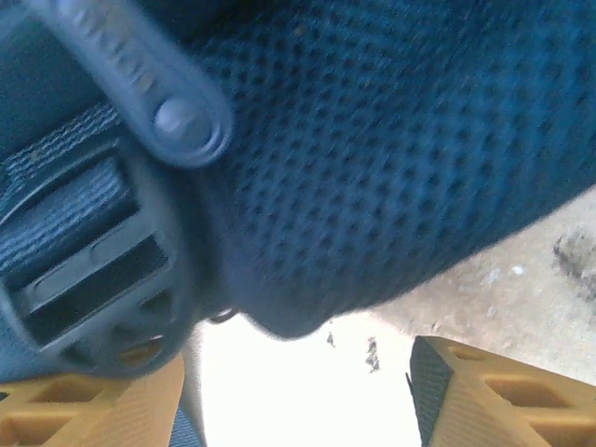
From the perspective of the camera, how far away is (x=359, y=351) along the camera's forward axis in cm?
13.3

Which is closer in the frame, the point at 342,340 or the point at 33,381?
the point at 33,381

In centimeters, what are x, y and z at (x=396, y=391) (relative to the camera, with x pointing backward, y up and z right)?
(-12.7, -5.9, 3.4)

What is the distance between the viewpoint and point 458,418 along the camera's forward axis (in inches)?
2.69

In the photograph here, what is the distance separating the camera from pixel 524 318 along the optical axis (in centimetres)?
11.6

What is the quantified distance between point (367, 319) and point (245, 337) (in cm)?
5.1

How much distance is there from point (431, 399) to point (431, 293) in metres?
0.050

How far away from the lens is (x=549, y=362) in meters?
0.112

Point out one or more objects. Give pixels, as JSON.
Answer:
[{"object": "strap buckle", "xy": [84, 270]}]

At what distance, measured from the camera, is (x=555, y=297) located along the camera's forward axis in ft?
0.371

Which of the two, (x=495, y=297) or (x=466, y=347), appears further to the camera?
(x=495, y=297)

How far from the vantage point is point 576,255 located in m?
0.112

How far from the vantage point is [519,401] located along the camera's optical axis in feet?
0.233

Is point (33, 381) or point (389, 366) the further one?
point (389, 366)

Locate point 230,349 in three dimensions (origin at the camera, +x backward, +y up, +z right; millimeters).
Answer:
(-152, -53, -29)

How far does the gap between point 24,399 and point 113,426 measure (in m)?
0.017

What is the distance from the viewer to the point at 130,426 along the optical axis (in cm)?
6.7

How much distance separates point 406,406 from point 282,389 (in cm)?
4.7
